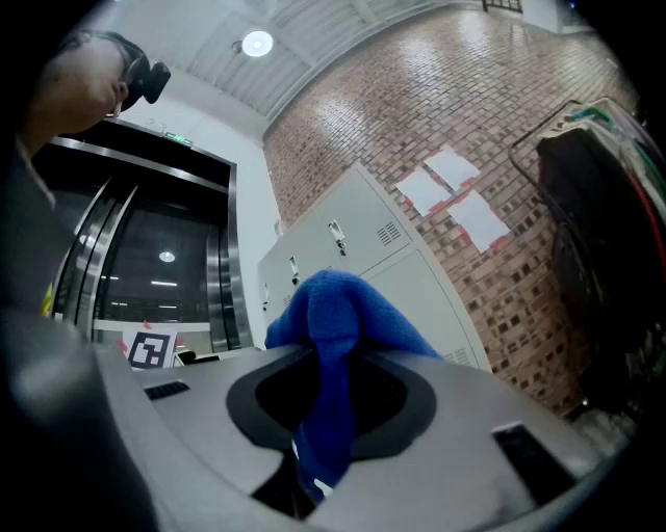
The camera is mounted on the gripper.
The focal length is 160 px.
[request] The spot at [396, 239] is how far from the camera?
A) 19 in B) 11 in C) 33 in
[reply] A)
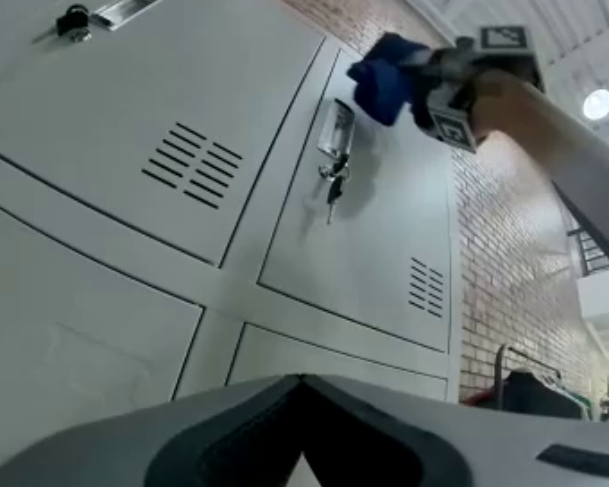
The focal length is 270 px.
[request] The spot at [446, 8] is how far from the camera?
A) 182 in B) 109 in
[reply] B)
